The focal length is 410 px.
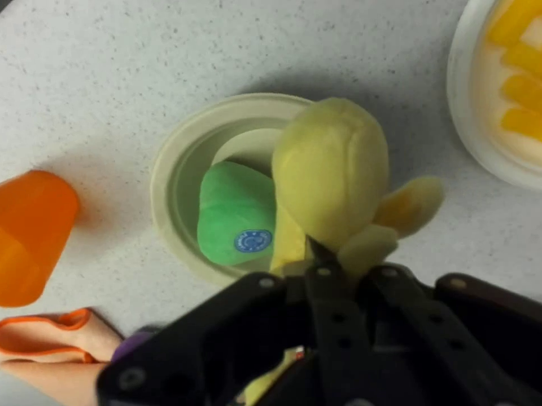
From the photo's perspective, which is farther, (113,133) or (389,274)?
(113,133)

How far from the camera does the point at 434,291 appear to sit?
0.404 ft

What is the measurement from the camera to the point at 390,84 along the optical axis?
0.840 feet

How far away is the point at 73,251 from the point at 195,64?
0.202 metres

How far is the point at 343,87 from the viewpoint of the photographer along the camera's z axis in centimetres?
25.9

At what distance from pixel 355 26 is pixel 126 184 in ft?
0.635

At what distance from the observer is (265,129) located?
0.901 ft

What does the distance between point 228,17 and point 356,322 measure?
20.3 cm

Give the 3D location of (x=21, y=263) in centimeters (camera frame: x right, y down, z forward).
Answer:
(-18.7, 4.5, 30.3)

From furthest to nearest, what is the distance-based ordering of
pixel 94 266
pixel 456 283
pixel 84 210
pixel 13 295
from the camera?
pixel 94 266 > pixel 84 210 > pixel 13 295 > pixel 456 283

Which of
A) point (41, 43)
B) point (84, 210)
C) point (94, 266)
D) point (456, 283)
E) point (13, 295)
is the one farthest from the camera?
point (94, 266)

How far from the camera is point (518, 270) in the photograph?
1.070 feet

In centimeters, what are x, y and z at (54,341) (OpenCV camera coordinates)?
(-21.9, 14.1, 40.9)

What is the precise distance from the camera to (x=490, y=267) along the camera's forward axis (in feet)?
1.072

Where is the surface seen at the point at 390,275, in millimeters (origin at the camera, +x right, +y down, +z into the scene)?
(36, 22, 128)

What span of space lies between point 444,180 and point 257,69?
148mm

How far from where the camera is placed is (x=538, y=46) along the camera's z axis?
23.4 centimetres

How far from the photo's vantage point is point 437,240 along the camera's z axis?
1.038 feet

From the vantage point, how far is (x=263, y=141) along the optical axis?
27.9 cm

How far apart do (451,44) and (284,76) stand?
9.5 cm

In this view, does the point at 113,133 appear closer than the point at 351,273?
No
